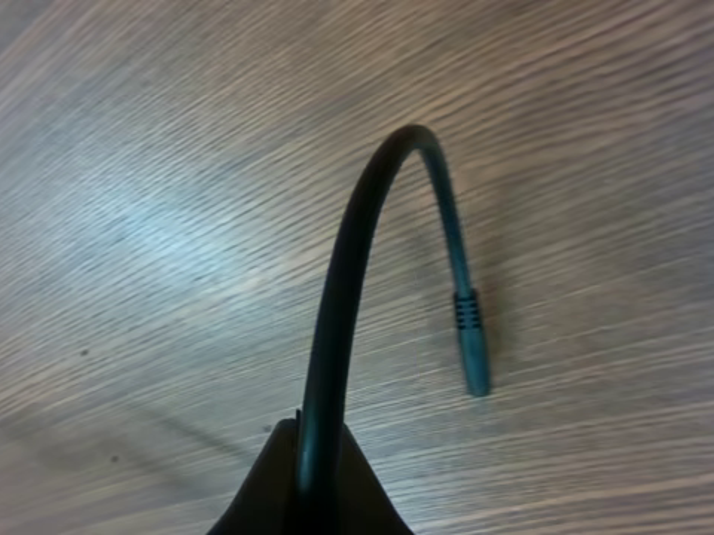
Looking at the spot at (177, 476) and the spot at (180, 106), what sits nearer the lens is the spot at (180, 106).
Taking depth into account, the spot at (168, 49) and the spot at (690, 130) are 184 mm apart.
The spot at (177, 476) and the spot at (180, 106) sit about 182 mm from each other.
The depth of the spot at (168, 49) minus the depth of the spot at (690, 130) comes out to 32 mm.
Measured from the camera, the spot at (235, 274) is 203 mm away.
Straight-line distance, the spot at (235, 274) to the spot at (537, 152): 125 mm.
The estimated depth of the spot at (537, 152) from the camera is 164 mm.
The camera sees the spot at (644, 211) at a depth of 161 mm.
